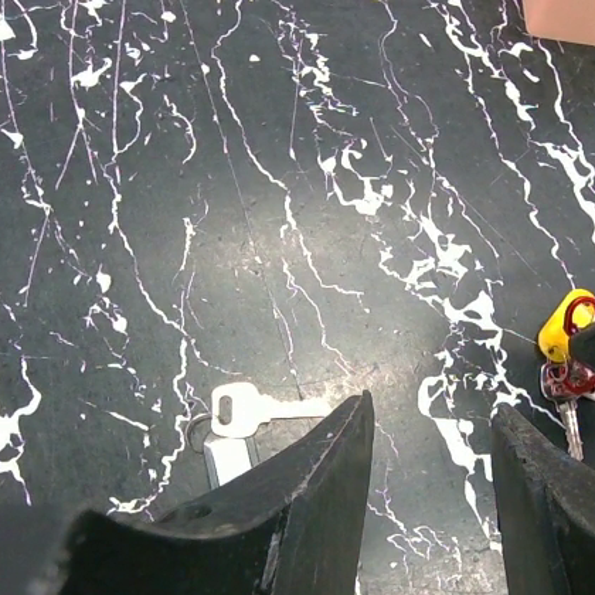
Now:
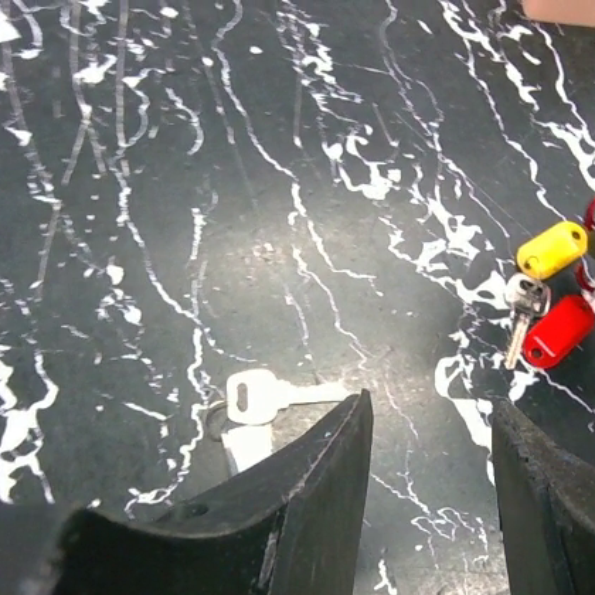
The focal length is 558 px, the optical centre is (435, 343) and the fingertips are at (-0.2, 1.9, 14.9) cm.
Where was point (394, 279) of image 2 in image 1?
[382, 296]
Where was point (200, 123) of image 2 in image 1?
[194, 131]
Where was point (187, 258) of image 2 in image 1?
[176, 268]
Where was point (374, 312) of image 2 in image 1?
[360, 328]
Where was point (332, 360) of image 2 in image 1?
[316, 375]
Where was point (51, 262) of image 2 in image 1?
[39, 268]
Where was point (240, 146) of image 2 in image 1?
[233, 156]
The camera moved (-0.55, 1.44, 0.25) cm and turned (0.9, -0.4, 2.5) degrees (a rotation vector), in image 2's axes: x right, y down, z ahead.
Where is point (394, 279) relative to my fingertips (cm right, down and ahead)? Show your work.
In image 1: (382, 296)
Lens distortion: small
Corrected for the turn = (382, 296) rotated by (-0.9, 0.4, -2.5) degrees = (384, 307)
Shift in y = 307 − 279 = 28 px
Pixels from centre = 307 − 343 = -36 px
Depth = (focal length × move down − pixels from centre × move ahead) / shift = (558 × 1.44 − (-36) × 0.25) / 28 = (803.52 − (-9)) / 28 = 812.52 / 28 = 29.0 cm
Right of the camera = (x − centre x) × depth / focal length = (394 − 435) × 29.0 / 558 = -2.1 cm
Down from the camera = (y − centre y) × depth / focal length = (279 − 343) × 29.0 / 558 = -3.3 cm
From the fingertips = (right, down, depth) − fingertips = (-2.1, -3.3, 29.0) − (-0.2, 1.9, 14.9) = (-1.9, -5.2, 14.1) cm
Would the fingertips close on that exact spot? no
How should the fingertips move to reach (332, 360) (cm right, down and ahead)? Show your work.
In image 1: (316, 375)
Lens distortion: small
Corrected for the turn = (316, 375) rotated by (-0.9, 0.4, -2.5) degrees = (322, 389)
Shift in y = 389 − 360 = 29 px
Pixels from centre = 389 − 343 = 46 px
Depth = (focal length × move down − pixels from centre × move ahead) / shift = (558 × 1.44 − 46 × 0.25) / 29 = (803.52 − 11.5) / 29 = 792.02 / 29 = 27.3 cm
Right of the camera = (x − centre x) × depth / focal length = (332 − 435) × 27.3 / 558 = -5.0 cm
Down from the camera = (y − centre y) × depth / focal length = (360 − 343) × 27.3 / 558 = 0.8 cm
From the fingertips = (right, down, depth) − fingertips = (-5.0, 0.8, 27.3) − (-0.2, 1.9, 14.9) = (-4.8, -1.1, 12.4) cm
Would the fingertips close on that exact spot? no
